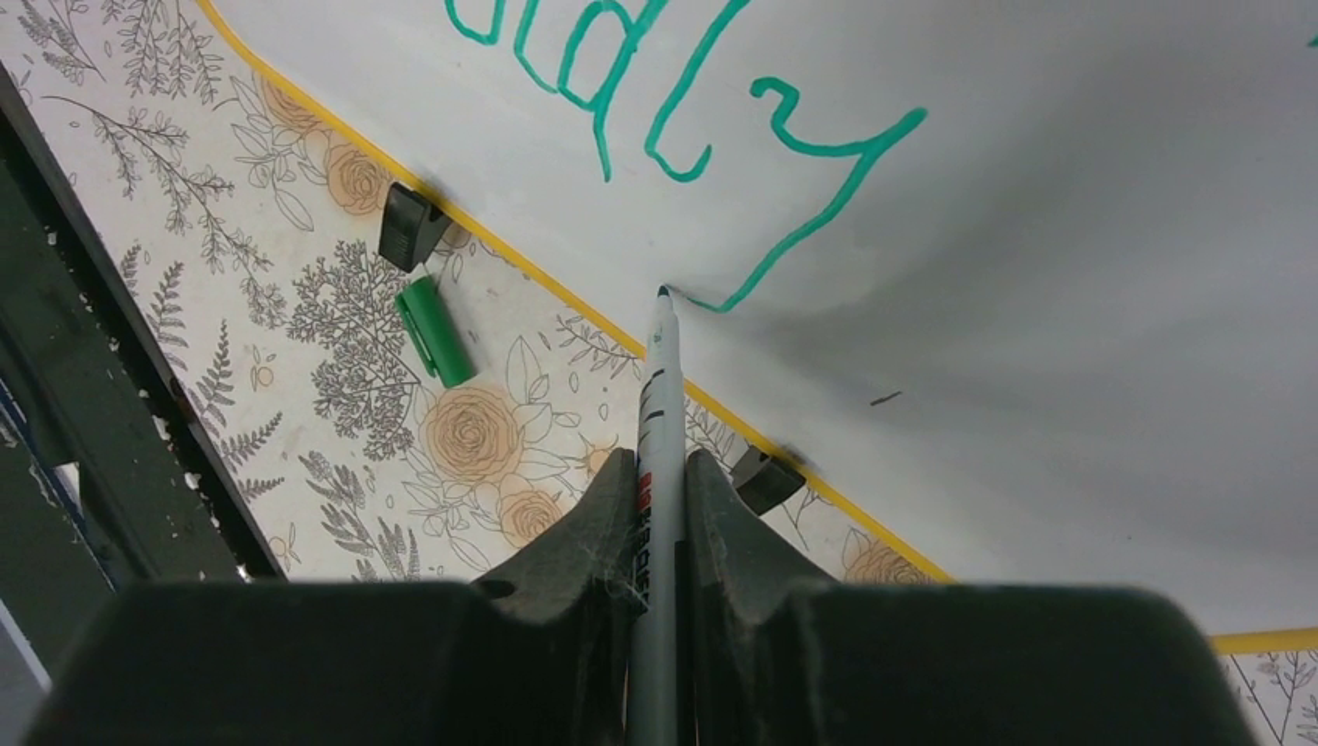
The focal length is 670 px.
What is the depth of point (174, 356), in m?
0.276
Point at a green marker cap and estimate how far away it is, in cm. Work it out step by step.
Location: (428, 322)
Edge pixels: (409, 284), (459, 384)
Size in the image = sqrt((459 - 409)^2 + (384 - 284)^2) = 112 px
Actual size ≈ 4.1 cm
Distance from the camera = focal length * actual size / size in the image = 670 * 4.1 / 112 = 24.5 cm
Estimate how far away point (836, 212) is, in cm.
13.7
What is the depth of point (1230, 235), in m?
0.099
